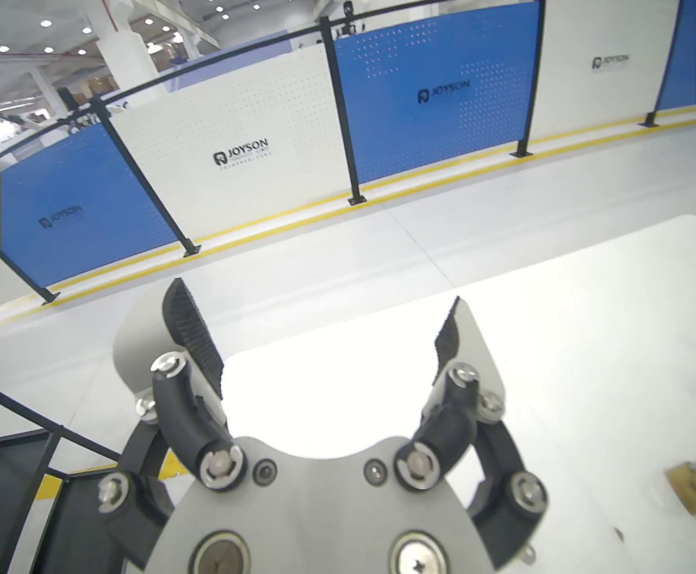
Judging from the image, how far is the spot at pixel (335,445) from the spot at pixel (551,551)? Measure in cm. 23.8 cm
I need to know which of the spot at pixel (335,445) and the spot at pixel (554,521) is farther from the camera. the spot at pixel (335,445)
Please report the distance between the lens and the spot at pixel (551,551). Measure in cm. 21.1 cm
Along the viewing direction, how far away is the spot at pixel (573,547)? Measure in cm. 20.8 cm
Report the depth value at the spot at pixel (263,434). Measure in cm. 36.2 cm
